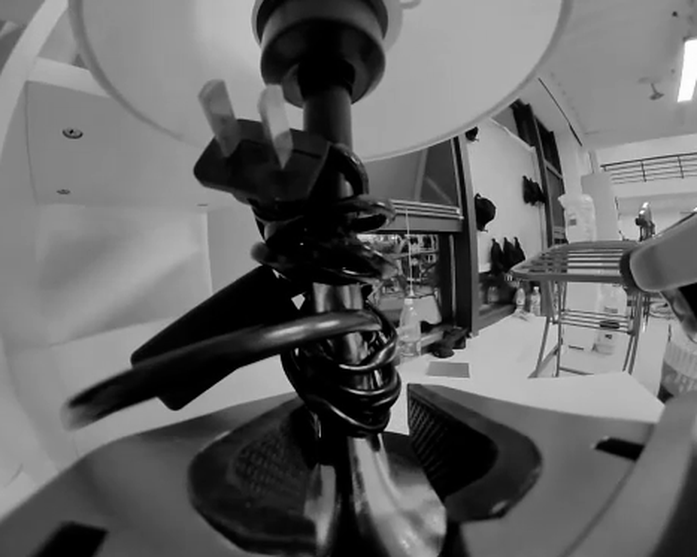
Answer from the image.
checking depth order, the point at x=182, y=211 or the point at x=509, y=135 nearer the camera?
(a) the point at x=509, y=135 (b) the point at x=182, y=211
b
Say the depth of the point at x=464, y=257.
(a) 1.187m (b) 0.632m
a
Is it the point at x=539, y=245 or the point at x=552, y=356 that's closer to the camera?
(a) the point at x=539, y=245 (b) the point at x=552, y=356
b
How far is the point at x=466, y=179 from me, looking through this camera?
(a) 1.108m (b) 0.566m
a
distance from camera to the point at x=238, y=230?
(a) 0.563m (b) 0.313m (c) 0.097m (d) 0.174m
b
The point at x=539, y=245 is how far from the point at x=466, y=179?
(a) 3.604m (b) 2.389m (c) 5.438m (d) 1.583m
d
